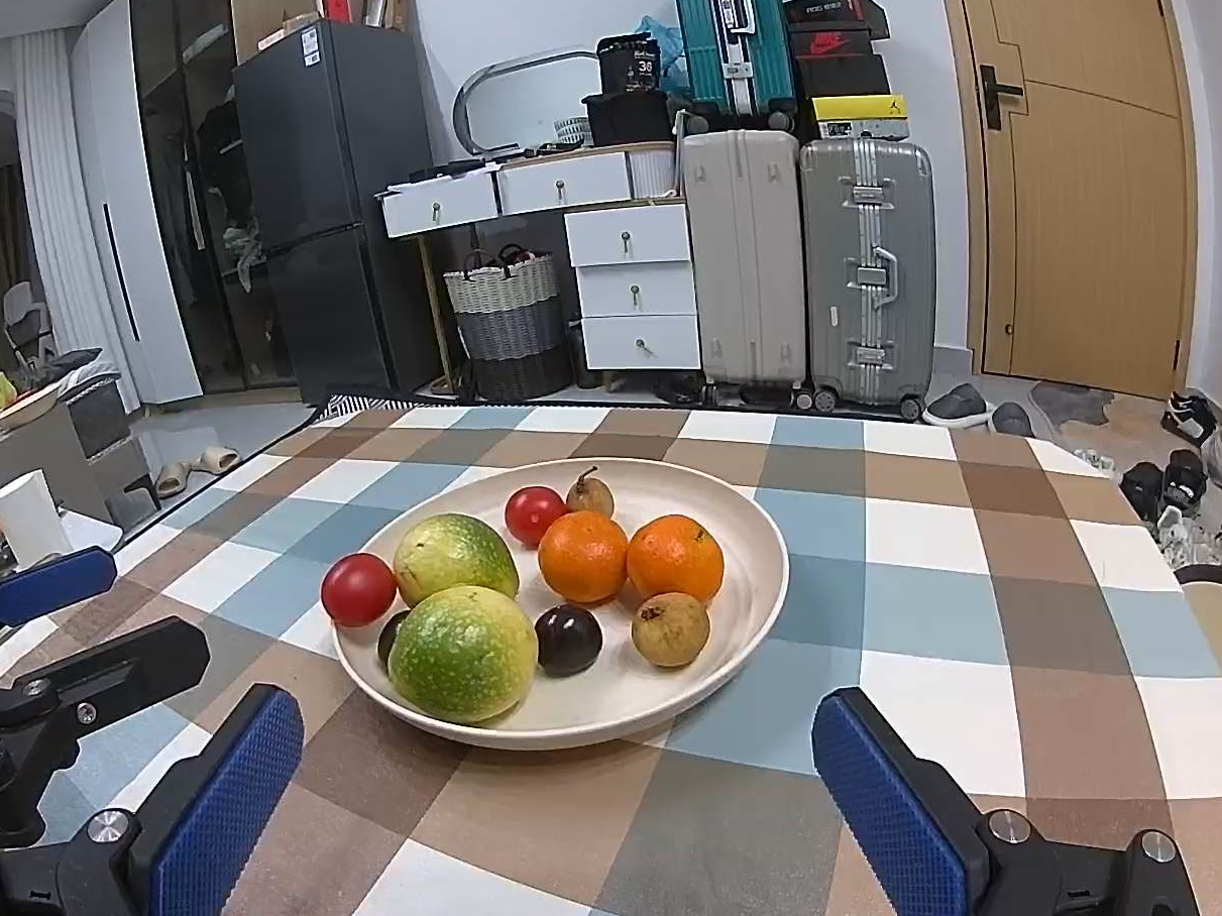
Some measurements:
To sit at the horizontal centre of the frame, the red tomato at (357,589) should move right.
To place the red tomato at (357,589) at the cream plate at (570,702), the robot would have to move it horizontally to the right in the image.
In this photo, the way the small brown fruit at (671,625) must go, left or right, to reach the red tomato at (357,589) is left.
